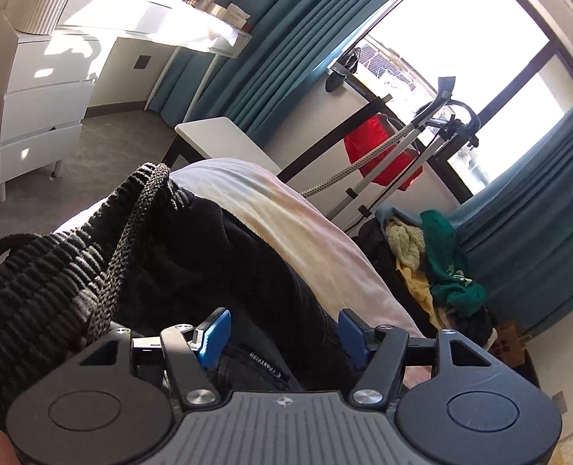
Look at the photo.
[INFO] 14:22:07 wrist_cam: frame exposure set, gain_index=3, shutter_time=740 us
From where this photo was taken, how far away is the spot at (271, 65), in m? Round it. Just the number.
1.4
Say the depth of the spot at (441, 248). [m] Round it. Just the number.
1.3
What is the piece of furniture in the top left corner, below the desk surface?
It is a white set of drawers.
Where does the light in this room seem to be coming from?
Bright daylight is coming in through the window at the upper right.
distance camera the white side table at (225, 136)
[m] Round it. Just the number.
1.1
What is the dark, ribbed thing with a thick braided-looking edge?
It looks like a dark, chunky knitted or quilted piece of fabric, perhaps a garment or blanket.
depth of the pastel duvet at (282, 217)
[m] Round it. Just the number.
0.4
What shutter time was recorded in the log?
740 us
